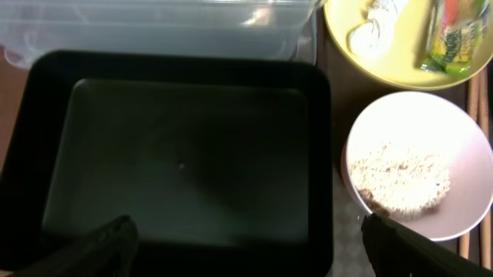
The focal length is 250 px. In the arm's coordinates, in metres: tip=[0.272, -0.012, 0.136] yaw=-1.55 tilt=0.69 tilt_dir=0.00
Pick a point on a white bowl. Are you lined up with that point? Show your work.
White bowl: at (454, 223)
Where the gripper would land if lowered vertically: (244, 210)
Gap right in the picture ~ 0.170 m
Gap up in the picture ~ -0.008 m
Picture right, in the arm's axes = (cos(yaw), sin(yaw)) = (cos(-1.55), sin(-1.55)) = (0.021, -1.000)
Picture up, in the arm's axes = (-sin(yaw), cos(yaw)) = (1.000, 0.021)
Move = gap right * picture right + gap up * picture up = 0.170 * (0.021, -1.000) + (-0.008) * (1.000, 0.021) = (-0.004, -0.170) m
Target = tip + move = (0.272, -0.012) + (-0.004, -0.170) = (0.268, -0.182) m
Distance to move = sqrt((-0.004)**2 + (-0.170)**2) = 0.170 m
Lined up (within 0.02 m)? 0.170 >= 0.02, so no
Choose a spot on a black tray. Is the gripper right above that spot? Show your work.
Black tray: at (178, 154)
Where the gripper would land if lowered vertically: (244, 210)
Gap right in the picture ~ -0.065 m
Gap up in the picture ~ 0.052 m
Picture right, in the arm's axes = (cos(yaw), sin(yaw)) = (cos(-1.55), sin(-1.55)) = (0.021, -1.000)
Picture up, in the arm's axes = (-sin(yaw), cos(yaw)) = (1.000, 0.021)
Move = gap right * picture right + gap up * picture up = -0.065 * (0.021, -1.000) + 0.052 * (1.000, 0.021) = (0.051, 0.066) m
Target = tip + move = (0.272, -0.012) + (0.051, 0.066) = (0.323, 0.054) m
Distance to move = sqrt(0.051**2 + 0.066**2) = 0.083 m
Lined up (within 0.02 m)? 0.083 >= 0.02, so no
